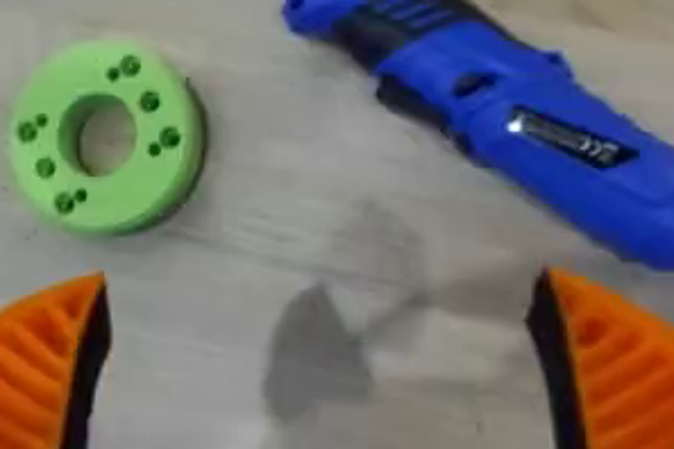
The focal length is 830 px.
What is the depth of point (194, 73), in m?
0.40
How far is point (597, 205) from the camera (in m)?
0.33
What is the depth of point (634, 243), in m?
0.33
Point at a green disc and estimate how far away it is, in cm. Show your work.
Location: (100, 73)
Edges: (10, 136), (203, 136)
Apparent size = 203 - 10 = 193 px
Actual size ≈ 9.2 cm
Distance = focal length × actual size / apparent size = 830 × 9.2 / 193 = 39.6 cm
